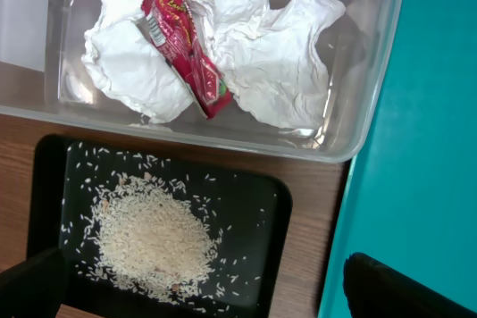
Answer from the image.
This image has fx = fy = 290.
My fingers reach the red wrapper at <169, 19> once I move 0.03 m to the left, 0.07 m up and 0.23 m forward.
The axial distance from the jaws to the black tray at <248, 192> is 0.19 m.
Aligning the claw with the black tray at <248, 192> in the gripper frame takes 0.04 m to the right and 0.09 m down.
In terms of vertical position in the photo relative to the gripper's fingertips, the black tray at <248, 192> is further up.
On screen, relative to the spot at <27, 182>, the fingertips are lower.
